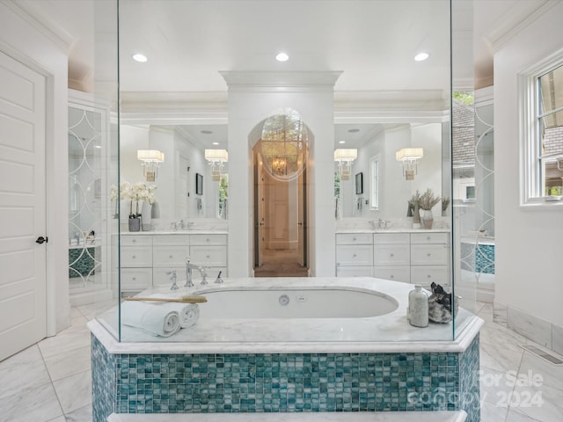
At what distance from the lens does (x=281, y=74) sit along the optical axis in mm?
2443

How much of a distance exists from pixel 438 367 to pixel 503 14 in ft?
9.54

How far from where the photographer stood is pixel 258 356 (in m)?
1.27

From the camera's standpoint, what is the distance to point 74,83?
11.0 ft

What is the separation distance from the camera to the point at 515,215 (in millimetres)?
2652

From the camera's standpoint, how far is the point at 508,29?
103 inches

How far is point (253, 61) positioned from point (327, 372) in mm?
2289

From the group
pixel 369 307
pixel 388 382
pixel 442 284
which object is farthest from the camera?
pixel 369 307

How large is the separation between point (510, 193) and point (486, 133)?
828 mm

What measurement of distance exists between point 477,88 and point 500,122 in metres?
0.82

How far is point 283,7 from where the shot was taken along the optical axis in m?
2.25

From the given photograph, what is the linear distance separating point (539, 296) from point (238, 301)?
95.6 inches

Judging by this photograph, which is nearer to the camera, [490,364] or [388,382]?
[388,382]

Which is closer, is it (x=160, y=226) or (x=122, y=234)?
(x=122, y=234)

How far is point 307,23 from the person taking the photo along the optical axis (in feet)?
7.71

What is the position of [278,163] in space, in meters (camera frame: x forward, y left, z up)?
(2.51, 0.03, 0.41)

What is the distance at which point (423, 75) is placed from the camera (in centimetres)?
207

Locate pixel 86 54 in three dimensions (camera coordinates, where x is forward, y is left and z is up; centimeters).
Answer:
(302, 200, 160)

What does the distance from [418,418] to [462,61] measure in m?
1.68

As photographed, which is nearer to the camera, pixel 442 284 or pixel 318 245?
pixel 442 284

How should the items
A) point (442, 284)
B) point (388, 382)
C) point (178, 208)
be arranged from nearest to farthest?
point (388, 382), point (442, 284), point (178, 208)

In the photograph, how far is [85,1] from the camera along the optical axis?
2365 mm

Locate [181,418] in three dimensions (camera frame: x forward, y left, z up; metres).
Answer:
(1.24, 0.42, -0.87)
